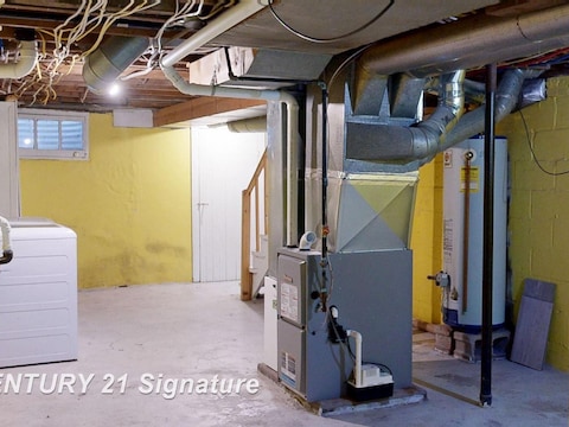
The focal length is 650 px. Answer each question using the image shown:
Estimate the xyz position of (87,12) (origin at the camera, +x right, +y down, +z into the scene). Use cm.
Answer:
(-76, -77, 255)

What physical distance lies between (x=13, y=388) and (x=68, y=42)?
6.74 feet

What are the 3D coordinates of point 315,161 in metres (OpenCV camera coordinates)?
(0.18, -0.29, 3.62)

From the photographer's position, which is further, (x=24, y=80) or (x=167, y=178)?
(x=167, y=178)

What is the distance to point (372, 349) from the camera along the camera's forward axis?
3.65m

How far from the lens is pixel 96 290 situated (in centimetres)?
700

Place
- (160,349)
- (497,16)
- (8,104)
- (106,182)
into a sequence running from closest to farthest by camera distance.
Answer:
(497,16) < (160,349) < (8,104) < (106,182)

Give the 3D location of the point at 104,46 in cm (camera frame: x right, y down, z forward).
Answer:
(-88, -82, 326)

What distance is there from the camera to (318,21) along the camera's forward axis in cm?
268

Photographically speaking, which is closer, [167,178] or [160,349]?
[160,349]

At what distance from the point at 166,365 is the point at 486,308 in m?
2.08

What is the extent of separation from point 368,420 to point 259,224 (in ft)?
12.3

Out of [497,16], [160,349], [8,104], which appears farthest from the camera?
[8,104]

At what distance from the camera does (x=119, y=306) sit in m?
6.14

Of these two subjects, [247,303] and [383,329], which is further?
[247,303]

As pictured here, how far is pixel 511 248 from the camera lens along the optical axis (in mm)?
4501

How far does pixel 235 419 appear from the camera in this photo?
132 inches

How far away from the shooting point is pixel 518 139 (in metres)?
4.41

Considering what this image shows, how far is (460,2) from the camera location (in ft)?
7.77

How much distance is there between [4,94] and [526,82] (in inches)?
170

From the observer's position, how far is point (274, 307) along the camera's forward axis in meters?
3.97

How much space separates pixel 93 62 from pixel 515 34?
206cm

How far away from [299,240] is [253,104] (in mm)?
1641
